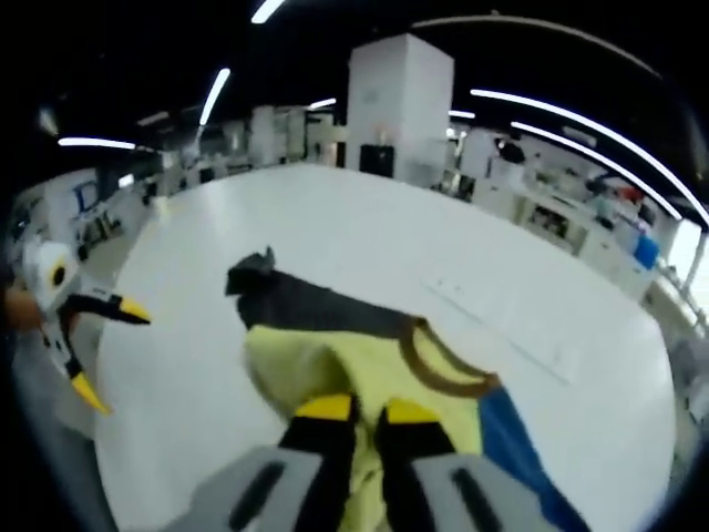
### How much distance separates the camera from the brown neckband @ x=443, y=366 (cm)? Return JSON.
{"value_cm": 24.3}

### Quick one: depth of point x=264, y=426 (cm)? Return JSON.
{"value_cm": 18.1}

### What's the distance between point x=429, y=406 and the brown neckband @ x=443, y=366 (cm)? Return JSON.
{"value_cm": 5.4}

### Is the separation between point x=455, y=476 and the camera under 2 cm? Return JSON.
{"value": false}

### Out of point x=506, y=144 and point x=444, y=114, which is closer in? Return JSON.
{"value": "point x=444, y=114"}

